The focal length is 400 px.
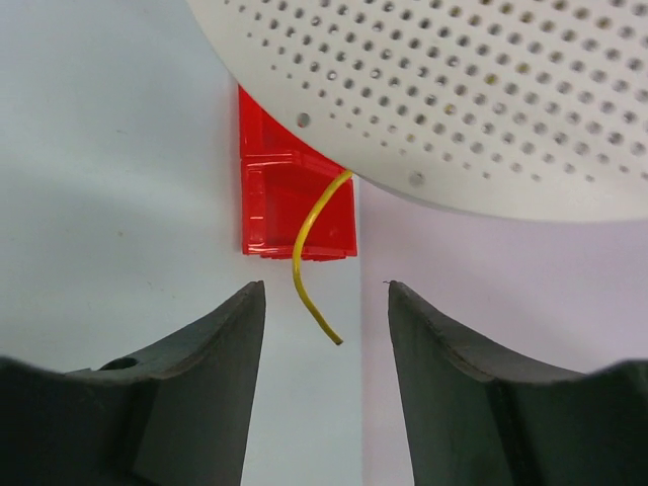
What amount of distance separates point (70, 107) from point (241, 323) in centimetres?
36.7

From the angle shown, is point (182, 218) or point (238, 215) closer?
point (182, 218)

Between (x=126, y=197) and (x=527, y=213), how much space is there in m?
0.398

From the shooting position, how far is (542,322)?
1.868 feet

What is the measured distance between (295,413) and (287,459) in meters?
0.058

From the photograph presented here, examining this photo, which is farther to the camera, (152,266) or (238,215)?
(238,215)

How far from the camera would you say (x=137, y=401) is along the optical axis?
50 millimetres

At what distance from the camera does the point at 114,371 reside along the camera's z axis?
7.2 centimetres

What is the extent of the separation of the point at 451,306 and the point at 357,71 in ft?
1.987

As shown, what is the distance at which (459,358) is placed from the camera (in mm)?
77

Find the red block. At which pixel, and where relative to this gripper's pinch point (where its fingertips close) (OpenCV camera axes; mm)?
(294, 203), offset (-52, -82, 460)

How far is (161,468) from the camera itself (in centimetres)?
6.3

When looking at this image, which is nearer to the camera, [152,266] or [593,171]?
[593,171]

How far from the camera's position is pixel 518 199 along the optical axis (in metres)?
0.088

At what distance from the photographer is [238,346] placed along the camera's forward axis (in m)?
0.101

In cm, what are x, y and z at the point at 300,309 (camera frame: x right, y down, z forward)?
(-4.2, 9.5, 59.4)

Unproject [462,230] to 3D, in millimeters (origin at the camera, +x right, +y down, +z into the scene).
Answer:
(223, -25, 661)

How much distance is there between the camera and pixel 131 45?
0.419 meters
